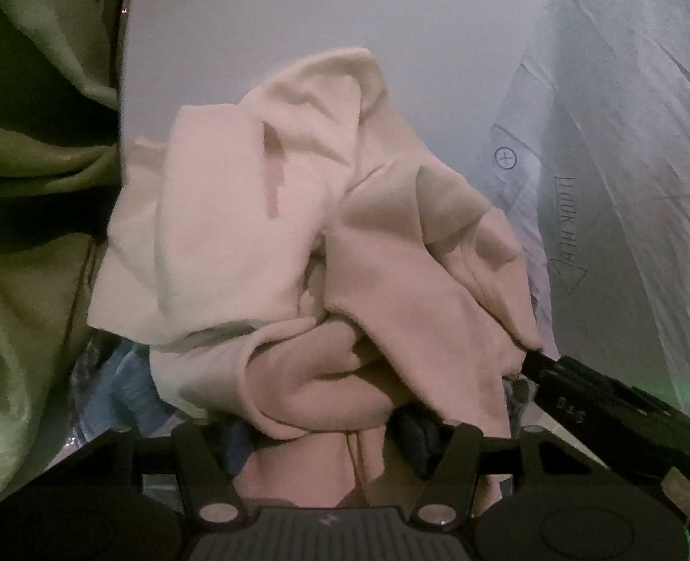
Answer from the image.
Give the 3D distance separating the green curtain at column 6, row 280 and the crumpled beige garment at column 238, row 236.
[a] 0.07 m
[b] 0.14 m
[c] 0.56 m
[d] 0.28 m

[b]

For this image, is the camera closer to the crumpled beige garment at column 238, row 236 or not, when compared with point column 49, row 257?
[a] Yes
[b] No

[a]

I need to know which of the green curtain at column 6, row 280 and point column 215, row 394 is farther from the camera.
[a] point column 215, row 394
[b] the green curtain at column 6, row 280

[b]

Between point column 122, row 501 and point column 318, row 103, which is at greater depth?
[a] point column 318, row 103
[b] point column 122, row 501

[a]

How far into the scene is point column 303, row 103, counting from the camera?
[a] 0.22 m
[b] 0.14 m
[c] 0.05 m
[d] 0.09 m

[a]

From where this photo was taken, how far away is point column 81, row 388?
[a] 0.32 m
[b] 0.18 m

[b]

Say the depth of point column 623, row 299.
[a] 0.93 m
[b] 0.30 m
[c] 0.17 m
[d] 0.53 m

[b]

